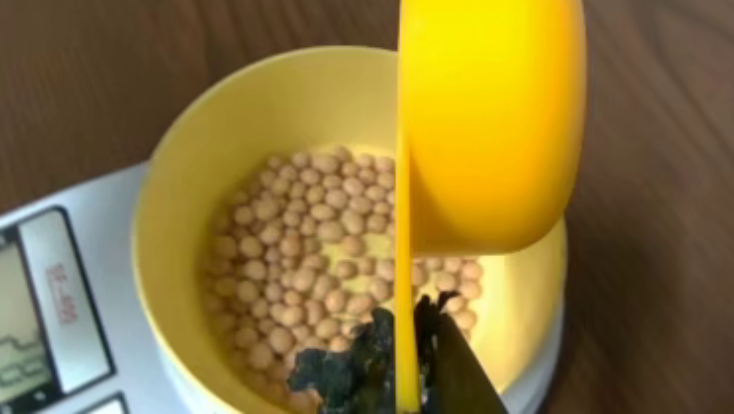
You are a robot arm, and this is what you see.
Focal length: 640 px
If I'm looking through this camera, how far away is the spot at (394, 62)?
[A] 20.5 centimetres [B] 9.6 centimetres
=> [A] 20.5 centimetres
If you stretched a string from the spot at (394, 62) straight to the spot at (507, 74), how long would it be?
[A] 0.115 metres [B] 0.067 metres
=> [A] 0.115 metres
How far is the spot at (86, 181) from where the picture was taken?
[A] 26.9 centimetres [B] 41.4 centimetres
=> [A] 26.9 centimetres
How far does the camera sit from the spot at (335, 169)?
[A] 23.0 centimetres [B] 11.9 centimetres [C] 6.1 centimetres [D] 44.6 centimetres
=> [A] 23.0 centimetres
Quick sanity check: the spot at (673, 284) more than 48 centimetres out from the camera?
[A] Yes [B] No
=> [B] No
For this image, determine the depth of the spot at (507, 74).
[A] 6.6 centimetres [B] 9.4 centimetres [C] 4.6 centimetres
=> [B] 9.4 centimetres
